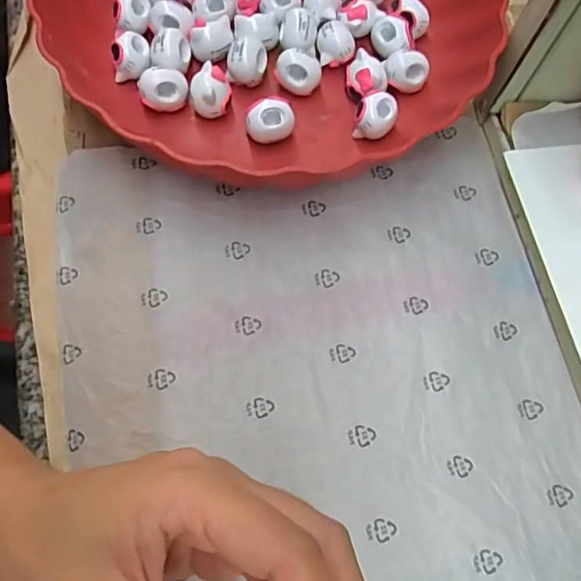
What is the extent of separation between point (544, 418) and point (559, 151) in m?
0.14

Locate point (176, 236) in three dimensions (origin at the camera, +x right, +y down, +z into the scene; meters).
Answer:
(-0.056, -0.026, 0.274)

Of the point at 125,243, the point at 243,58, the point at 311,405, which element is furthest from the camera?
the point at 243,58

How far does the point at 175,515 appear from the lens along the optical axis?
0.14 metres

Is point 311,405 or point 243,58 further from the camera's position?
point 243,58

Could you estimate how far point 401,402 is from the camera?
0.25 m

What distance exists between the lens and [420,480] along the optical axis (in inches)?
9.31

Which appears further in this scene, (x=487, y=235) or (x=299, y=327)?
(x=487, y=235)

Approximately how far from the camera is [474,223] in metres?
0.29

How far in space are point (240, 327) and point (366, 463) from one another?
8.3 centimetres

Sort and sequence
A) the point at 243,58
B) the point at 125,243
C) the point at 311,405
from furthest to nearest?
the point at 243,58
the point at 125,243
the point at 311,405

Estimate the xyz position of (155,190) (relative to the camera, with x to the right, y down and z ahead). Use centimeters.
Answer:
(-6.9, -5.1, 28.4)

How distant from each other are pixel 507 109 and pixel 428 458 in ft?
0.64

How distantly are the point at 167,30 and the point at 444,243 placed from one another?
0.19 metres

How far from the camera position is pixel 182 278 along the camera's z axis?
0.866ft

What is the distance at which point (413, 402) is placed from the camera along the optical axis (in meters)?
0.25

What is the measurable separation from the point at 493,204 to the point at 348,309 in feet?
0.34

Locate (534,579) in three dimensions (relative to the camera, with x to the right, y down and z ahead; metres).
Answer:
(0.101, 0.120, 0.230)

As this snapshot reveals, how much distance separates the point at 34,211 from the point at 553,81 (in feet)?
0.91

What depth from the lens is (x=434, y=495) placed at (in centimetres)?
23.6

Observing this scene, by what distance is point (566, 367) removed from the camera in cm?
27.0

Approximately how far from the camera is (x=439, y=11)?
1.113 feet

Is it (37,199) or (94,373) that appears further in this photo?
(37,199)
